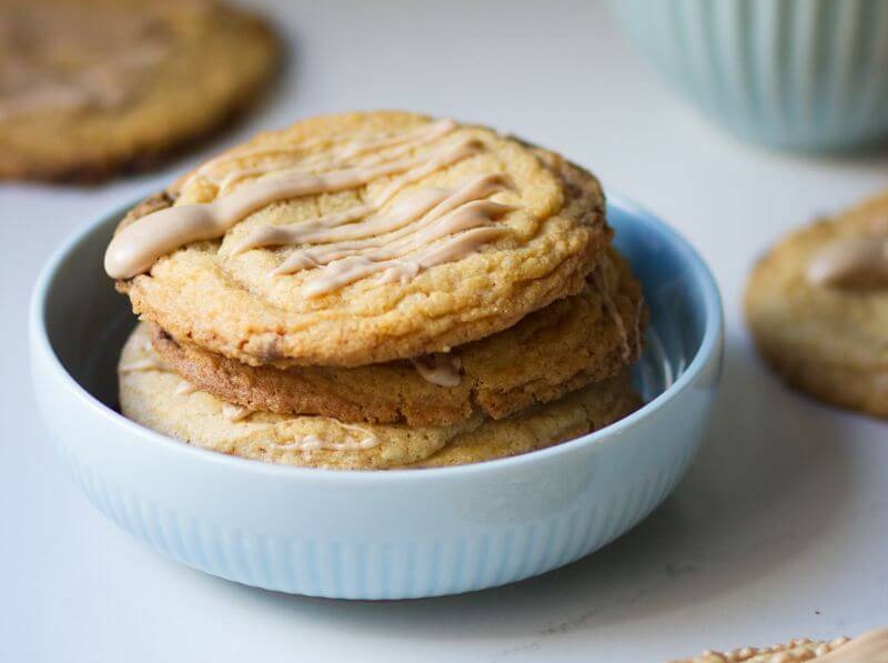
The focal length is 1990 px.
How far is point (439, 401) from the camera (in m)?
0.379
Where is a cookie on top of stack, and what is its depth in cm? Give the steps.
Pixel: (376, 298)
Endpoints: (119, 289), (638, 298)
Apparent size = √((638 − 119)² + (298 − 289)²) = 519 px
Real size ≈ 10.1 cm
Distance = focal length × real size ÷ apparent size = 1990 × 10.1 ÷ 519 = 38.7 cm
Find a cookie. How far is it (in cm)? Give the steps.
Pixel: (336, 435)
Endpoints: (123, 409), (625, 413)
Apparent size = √((625 − 123)² + (413 − 409)²) = 502 px
Real size ≈ 9.7 cm
Distance = focal length × real size ÷ apparent size = 1990 × 9.7 ÷ 502 = 38.5 cm
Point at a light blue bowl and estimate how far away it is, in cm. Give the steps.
Pixel: (396, 502)
Endpoints: (63, 458), (696, 446)
Apparent size = √((696 − 63)² + (458 − 446)²) = 633 px
Real size ≈ 12.0 cm
Distance = focal length × real size ÷ apparent size = 1990 × 12.0 ÷ 633 = 37.7 cm
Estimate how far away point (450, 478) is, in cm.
36.4
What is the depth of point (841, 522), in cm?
42.4
